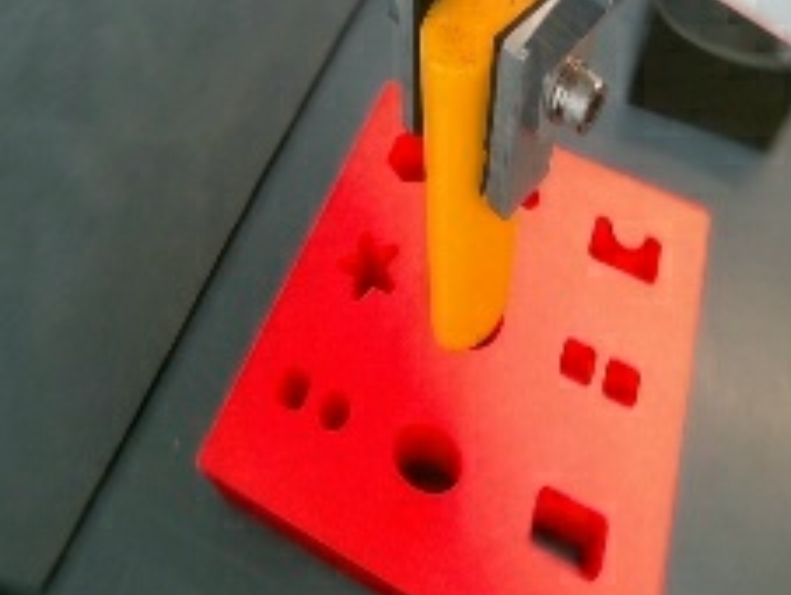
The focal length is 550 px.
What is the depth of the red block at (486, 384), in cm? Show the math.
Physical size ≈ 22.5 cm
Edge pixels: (286, 289), (672, 472)
Size in pixels = √((672 - 286)² + (472 - 289)²) = 427 px
Distance from the camera = focal length × physical size / size in pixels = 550 × 22.5 / 427 = 29.0 cm
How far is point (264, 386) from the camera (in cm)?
29.8
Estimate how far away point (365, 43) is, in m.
0.49
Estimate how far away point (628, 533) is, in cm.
26.8
